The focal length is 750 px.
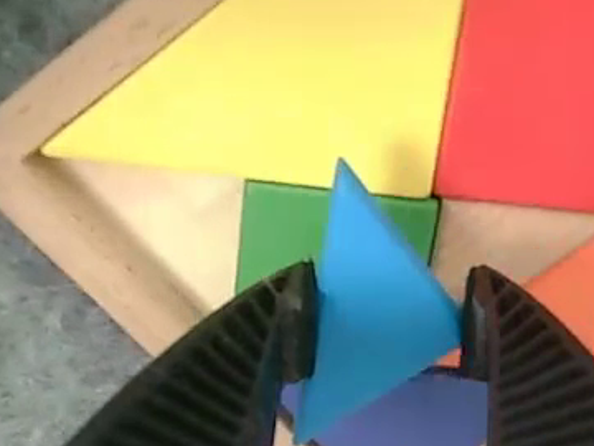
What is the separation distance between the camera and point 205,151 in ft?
0.443

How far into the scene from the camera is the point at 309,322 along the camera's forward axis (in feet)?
0.388

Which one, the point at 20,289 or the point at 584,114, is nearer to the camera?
the point at 584,114

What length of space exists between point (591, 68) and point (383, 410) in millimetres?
78

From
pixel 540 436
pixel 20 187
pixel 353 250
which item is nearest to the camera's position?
pixel 540 436

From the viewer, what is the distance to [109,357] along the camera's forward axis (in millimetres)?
159

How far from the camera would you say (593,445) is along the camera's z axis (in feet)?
0.284

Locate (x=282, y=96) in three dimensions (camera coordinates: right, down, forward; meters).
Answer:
(-0.003, -0.022, 0.131)

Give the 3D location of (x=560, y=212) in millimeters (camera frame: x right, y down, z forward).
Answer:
(50, -2, 138)

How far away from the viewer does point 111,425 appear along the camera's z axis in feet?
0.305

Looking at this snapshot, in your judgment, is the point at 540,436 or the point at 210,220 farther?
the point at 210,220

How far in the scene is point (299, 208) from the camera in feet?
0.459

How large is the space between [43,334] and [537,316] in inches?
3.85

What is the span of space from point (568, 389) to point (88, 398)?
10.3 cm

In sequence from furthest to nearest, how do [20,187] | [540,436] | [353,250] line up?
1. [20,187]
2. [353,250]
3. [540,436]

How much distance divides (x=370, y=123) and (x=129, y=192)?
0.153 feet

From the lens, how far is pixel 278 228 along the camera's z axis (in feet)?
0.466

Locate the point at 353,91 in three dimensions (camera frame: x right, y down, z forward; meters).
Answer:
(0.010, -0.023, 0.130)

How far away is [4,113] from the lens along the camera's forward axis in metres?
0.133

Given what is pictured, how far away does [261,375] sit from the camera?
0.102 m

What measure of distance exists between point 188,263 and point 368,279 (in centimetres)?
4.4

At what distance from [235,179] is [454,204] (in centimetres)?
4.2

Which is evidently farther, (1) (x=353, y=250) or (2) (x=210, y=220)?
(2) (x=210, y=220)
